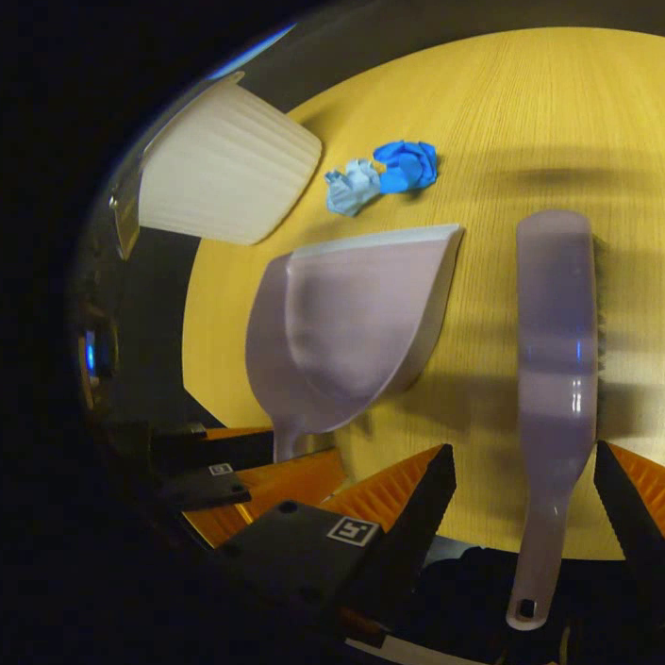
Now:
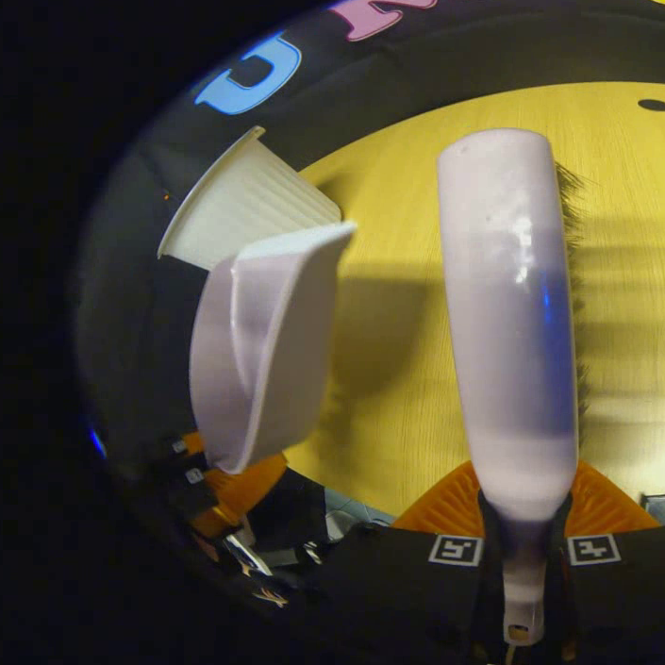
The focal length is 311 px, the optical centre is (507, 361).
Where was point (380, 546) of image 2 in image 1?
on the gripper
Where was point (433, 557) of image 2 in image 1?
on the gripper
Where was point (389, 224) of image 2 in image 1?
hidden
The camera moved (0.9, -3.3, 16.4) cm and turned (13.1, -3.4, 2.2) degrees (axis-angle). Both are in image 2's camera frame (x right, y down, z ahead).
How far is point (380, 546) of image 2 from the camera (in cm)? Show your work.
Match in image 1: it moves with the camera, so can't triangulate
Depth ~ 6.5 cm
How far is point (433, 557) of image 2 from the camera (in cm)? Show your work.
Match in image 1: it moves with the camera, so can't triangulate
Depth ~ 6.3 cm
